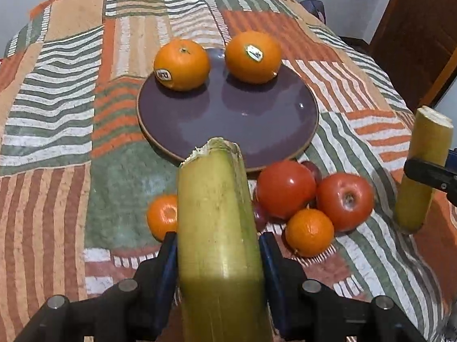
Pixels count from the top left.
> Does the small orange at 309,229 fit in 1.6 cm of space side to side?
no
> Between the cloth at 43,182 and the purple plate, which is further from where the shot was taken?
the purple plate
